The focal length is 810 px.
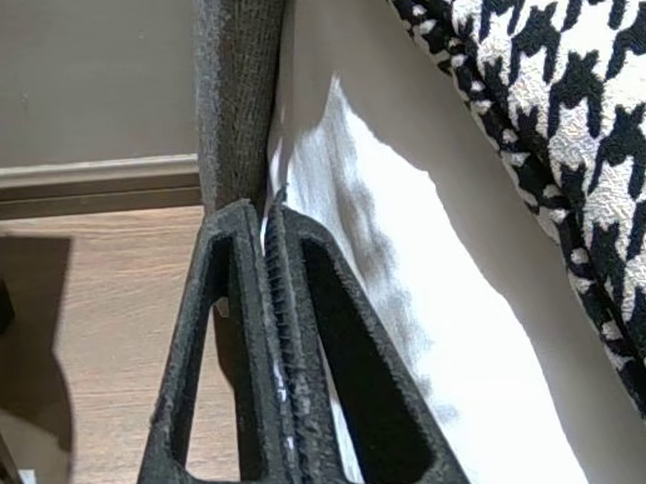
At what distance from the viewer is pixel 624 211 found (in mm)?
229

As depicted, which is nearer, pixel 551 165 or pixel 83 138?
pixel 551 165

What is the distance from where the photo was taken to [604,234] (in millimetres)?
235

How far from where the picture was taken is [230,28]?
0.460m

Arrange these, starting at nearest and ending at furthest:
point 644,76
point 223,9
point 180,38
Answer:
point 644,76 → point 223,9 → point 180,38

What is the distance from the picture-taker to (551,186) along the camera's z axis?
10.41 inches

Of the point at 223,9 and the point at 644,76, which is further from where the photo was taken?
the point at 223,9

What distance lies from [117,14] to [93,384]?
1.349ft

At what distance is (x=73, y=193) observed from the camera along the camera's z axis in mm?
995

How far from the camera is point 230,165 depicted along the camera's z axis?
21.07 inches

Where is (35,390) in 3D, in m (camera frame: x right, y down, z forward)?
(-0.325, 0.170, 0.866)

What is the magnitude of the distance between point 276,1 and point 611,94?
24.8 centimetres

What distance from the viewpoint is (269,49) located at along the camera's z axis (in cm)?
47.0

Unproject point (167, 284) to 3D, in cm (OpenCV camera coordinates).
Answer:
(-19.7, 5.3, 98.9)

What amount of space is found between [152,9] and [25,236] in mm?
379

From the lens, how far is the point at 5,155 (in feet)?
3.050

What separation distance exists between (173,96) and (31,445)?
0.424 m
